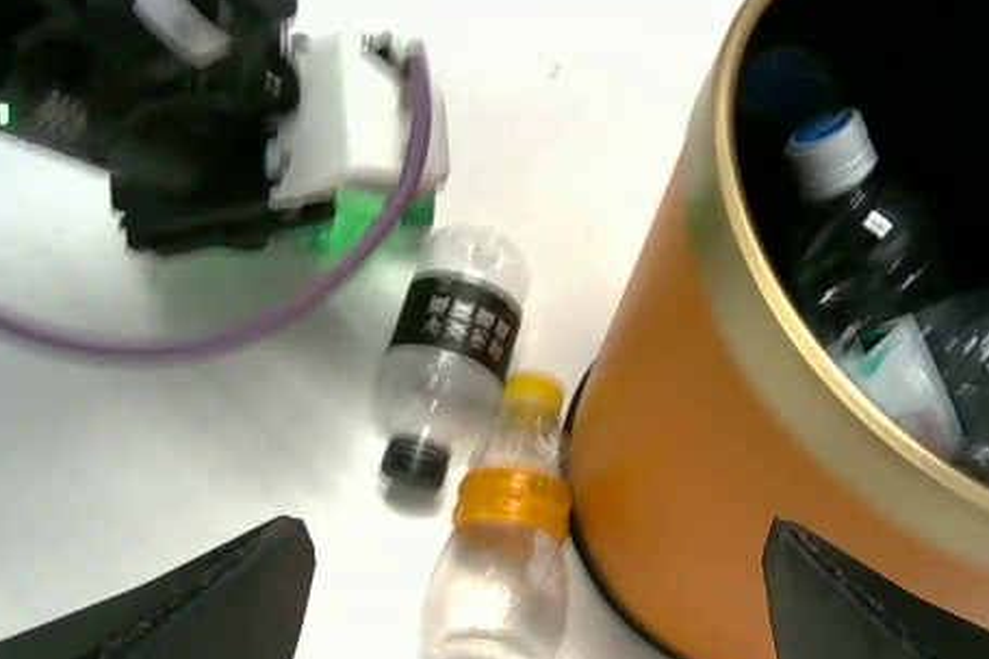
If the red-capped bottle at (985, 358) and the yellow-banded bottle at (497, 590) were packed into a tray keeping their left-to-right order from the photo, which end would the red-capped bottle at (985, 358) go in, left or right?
Right.
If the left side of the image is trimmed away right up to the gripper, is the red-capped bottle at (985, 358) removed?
No.
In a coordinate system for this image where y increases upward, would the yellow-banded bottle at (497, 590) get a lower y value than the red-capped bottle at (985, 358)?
Yes.
